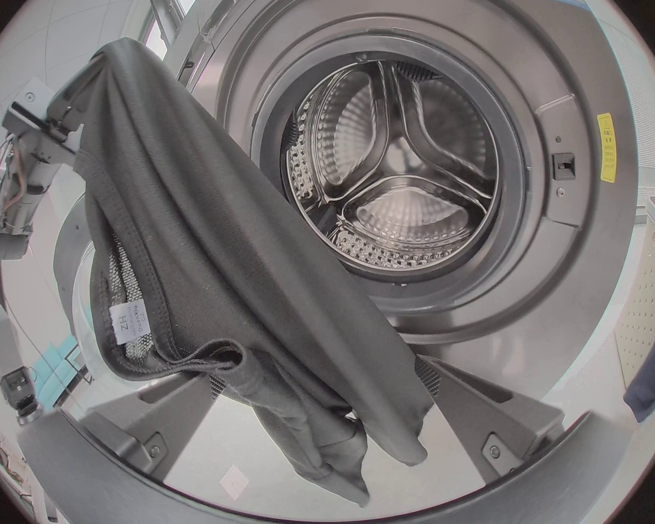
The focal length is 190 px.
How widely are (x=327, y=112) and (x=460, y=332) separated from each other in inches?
20.57

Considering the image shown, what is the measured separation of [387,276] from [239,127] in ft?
1.025

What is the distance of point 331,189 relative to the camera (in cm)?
53.6

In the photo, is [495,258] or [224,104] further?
[224,104]

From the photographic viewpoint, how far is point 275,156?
0.815ft

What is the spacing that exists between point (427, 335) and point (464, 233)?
29.5 cm

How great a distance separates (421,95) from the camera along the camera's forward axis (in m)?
0.289

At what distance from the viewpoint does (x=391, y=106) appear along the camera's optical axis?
1.061 ft

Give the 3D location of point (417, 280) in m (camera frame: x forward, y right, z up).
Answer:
(0.276, 0.136, -0.028)

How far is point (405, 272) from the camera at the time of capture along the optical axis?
11.78 inches

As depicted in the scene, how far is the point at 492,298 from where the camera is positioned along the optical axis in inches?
6.99

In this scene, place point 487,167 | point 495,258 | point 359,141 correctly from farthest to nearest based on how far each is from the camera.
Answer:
1. point 359,141
2. point 487,167
3. point 495,258

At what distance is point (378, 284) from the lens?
30.8 centimetres

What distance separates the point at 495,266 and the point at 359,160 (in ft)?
1.271

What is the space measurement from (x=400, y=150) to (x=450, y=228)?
21.9cm

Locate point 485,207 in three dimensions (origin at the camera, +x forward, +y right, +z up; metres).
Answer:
(0.354, 0.357, 0.122)

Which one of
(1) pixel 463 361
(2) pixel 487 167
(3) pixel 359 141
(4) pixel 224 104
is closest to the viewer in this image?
(4) pixel 224 104

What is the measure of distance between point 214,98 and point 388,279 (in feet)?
1.226

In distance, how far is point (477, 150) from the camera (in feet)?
1.000

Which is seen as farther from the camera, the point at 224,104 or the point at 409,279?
the point at 409,279

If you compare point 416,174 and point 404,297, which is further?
point 416,174

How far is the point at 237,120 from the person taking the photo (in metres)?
0.201

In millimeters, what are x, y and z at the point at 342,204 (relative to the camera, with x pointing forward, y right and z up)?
(547, 44, 168)
